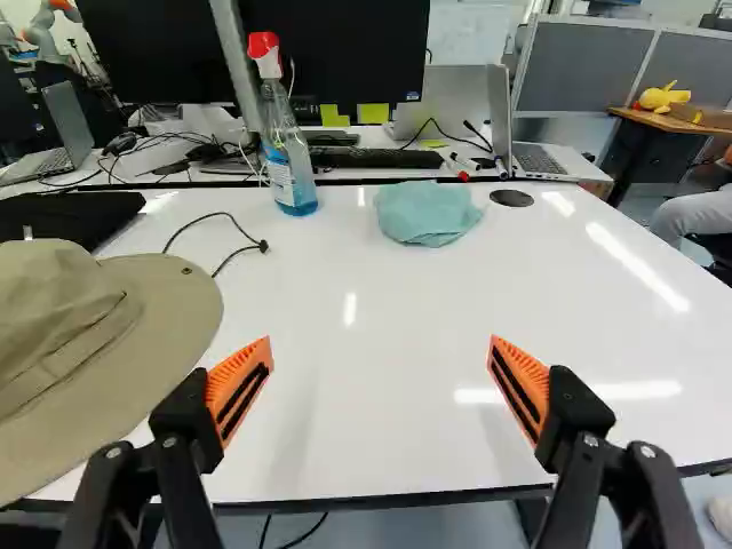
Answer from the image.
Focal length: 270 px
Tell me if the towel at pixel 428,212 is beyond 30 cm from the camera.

yes

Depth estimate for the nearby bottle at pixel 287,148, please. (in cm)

It's about 40.9 cm away.

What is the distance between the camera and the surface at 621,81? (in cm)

Close to 182.6 cm.

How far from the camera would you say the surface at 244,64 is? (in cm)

It's roughly 44.1 cm from the lens.

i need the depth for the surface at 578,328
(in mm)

Looks like 311 mm.

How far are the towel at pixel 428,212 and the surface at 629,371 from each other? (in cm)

roughly 33.2 cm

